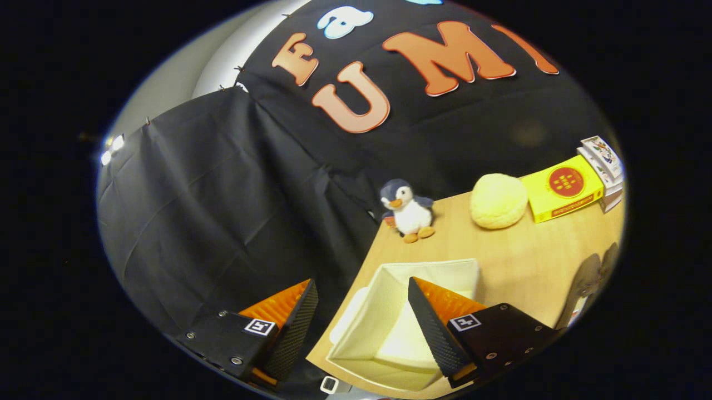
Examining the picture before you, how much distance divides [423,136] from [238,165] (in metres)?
0.816

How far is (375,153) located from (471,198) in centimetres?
47.5

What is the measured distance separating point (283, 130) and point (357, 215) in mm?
697

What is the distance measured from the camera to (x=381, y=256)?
23.84 inches

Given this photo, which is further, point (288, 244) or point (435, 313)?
point (288, 244)

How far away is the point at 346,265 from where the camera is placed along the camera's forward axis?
3.108 ft

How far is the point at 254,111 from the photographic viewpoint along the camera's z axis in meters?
0.792

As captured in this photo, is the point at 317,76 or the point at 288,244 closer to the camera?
the point at 317,76

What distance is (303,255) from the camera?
0.800 metres

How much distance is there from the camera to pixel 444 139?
567 millimetres

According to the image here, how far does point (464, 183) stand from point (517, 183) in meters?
0.307

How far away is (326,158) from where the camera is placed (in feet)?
3.019

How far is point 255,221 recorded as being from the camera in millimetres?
693

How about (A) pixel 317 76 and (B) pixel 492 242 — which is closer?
(B) pixel 492 242

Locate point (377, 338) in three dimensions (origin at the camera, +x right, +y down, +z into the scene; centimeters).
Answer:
(3.4, 31.3, 28.4)

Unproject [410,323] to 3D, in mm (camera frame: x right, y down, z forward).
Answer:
(106, 289, 310)

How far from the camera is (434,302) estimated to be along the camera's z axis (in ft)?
0.319
